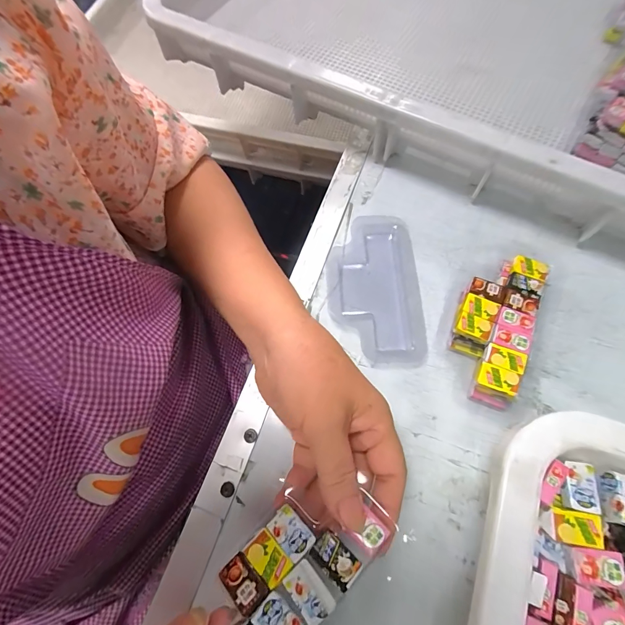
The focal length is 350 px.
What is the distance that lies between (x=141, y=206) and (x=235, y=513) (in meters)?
0.222

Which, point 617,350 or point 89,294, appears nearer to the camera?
point 89,294

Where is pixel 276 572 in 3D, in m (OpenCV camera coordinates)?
(-0.019, 0.138, 0.180)

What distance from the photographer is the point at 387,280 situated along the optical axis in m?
0.313

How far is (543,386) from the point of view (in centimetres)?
27.3

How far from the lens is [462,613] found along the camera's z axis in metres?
0.214

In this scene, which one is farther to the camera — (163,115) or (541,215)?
(541,215)

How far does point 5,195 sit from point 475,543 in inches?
12.71

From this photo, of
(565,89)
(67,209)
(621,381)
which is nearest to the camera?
(67,209)

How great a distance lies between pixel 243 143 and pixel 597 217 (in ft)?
1.641

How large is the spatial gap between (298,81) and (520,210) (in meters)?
0.242

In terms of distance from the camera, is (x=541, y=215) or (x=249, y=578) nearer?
(x=249, y=578)

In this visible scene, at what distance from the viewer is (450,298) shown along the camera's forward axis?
302 millimetres

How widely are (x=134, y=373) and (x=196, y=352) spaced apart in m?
0.109

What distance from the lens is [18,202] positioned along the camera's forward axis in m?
0.150

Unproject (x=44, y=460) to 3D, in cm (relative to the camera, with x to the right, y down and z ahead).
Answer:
(-13.4, 7.4, 16.9)

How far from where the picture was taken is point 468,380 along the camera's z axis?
0.275 m

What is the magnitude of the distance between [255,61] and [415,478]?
387 mm

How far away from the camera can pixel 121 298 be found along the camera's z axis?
19.3 cm

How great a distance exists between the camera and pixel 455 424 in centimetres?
26.1

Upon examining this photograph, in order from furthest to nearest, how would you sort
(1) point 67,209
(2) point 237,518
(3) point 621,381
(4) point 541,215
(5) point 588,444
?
(4) point 541,215, (3) point 621,381, (2) point 237,518, (5) point 588,444, (1) point 67,209

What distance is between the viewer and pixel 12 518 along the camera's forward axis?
0.534 feet

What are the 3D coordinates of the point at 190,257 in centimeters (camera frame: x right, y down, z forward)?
(-9.2, -4.1, 26.2)
